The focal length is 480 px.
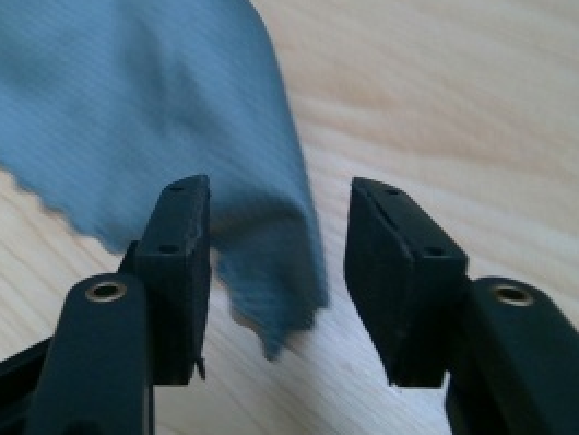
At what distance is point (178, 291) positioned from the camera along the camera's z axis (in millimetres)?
72

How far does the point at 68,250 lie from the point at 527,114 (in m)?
0.176

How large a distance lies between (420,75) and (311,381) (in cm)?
13.3

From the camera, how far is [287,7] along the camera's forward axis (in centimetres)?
21.6

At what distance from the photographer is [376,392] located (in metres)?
0.130

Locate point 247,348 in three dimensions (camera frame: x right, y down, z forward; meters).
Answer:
(-0.012, 0.036, 0.132)

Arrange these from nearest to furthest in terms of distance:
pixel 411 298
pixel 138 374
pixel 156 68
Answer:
pixel 138 374, pixel 411 298, pixel 156 68

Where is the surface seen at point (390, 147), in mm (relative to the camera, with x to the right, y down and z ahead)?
(36, -25, 176)

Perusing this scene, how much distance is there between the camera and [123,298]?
67mm

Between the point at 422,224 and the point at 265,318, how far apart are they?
2.62 inches

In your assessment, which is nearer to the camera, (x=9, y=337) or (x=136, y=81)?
(x=9, y=337)

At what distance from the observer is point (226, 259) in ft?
0.455

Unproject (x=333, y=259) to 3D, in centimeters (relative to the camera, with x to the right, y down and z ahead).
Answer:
(1.3, 1.3, 14.9)

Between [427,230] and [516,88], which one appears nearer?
[427,230]

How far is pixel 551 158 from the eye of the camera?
18.2 cm

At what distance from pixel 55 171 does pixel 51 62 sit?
4.2 centimetres

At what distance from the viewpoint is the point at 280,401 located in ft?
0.412

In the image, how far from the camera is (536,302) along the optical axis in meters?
0.071

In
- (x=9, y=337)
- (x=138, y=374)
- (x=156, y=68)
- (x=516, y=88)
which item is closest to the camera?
(x=138, y=374)

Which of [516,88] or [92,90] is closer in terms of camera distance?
[92,90]

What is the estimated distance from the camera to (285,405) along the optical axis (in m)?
0.125

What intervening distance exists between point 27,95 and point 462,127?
0.162 m

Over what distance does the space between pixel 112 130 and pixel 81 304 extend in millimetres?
102
